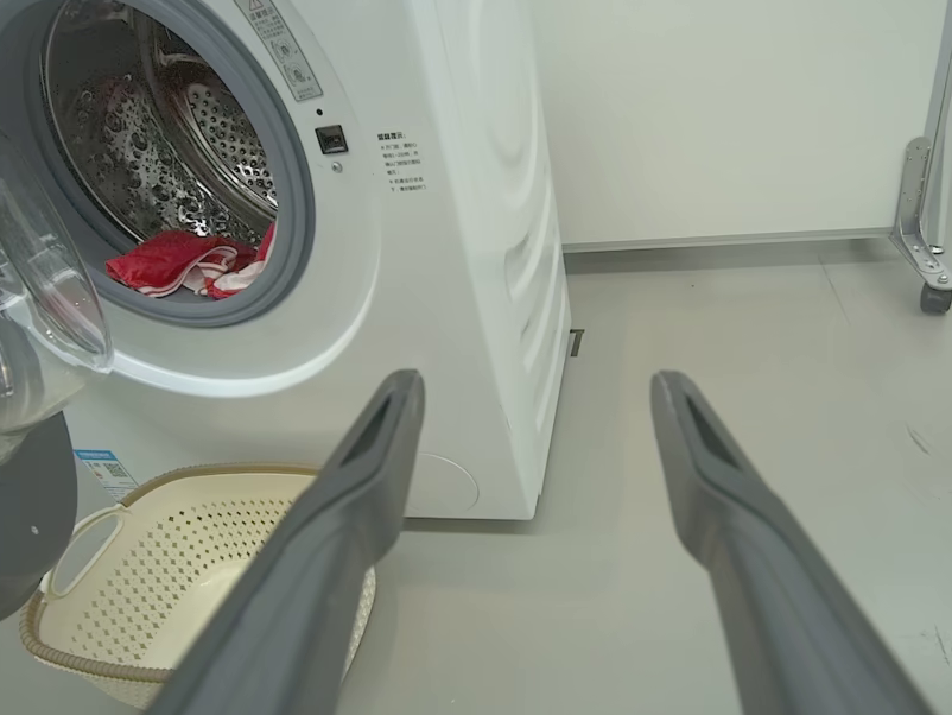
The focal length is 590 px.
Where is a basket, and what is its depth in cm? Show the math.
Position in the image: (110, 627)
Opposite edges: (72, 671), (221, 465)
Size in pixels = √((221 − 72)² + (671 − 465)²) = 254 px
Real size ≈ 22.5 cm
Distance = focal length × real size / size in pixels = 590 × 22.5 / 254 = 52.3 cm
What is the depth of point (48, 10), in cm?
45.6
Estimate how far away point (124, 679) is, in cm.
43.2
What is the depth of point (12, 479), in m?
0.373
